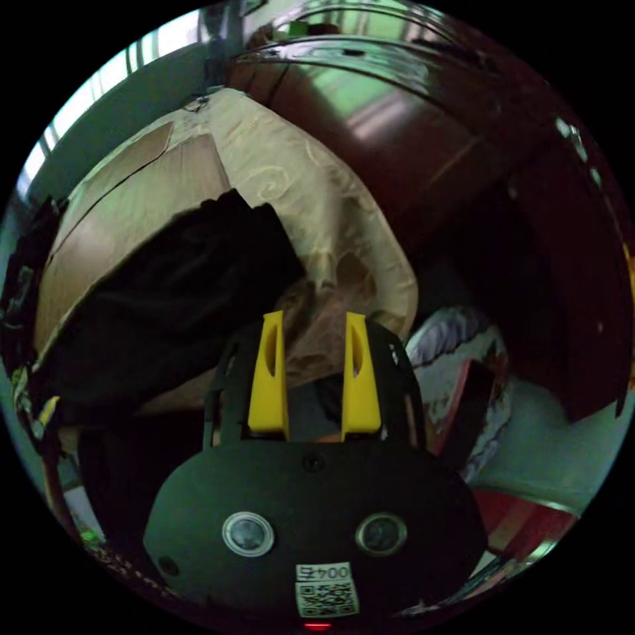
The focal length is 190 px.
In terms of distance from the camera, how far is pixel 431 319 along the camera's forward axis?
0.287 meters

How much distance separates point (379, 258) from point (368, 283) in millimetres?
43

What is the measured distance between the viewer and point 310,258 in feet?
0.883

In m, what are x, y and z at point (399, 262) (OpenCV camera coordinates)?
(0.122, -0.095, 0.261)

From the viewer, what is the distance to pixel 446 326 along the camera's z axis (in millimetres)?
275

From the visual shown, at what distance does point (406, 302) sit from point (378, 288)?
0.051m

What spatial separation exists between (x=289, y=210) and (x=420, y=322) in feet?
0.963

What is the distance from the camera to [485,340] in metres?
0.273

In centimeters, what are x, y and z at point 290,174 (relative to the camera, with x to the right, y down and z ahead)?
(-5.4, -27.2, 27.3)

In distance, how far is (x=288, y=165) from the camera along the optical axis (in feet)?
0.904

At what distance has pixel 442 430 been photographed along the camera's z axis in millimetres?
231

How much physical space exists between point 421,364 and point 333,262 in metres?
0.199

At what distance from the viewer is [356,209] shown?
258 millimetres

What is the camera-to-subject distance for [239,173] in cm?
31.6

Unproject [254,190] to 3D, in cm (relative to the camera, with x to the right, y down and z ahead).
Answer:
(-13.2, -26.8, 30.1)

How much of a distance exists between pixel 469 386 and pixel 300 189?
43.8cm

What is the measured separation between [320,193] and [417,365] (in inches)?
11.96

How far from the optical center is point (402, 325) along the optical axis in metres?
0.284
